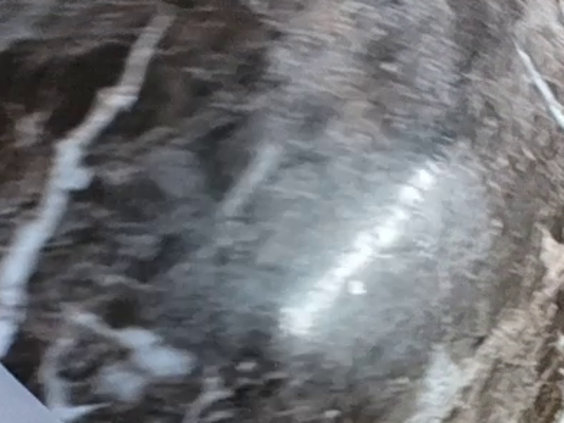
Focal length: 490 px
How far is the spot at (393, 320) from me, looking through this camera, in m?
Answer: 0.114m
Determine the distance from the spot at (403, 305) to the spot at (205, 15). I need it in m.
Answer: 0.080m
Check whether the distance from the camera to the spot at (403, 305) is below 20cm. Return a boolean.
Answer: true
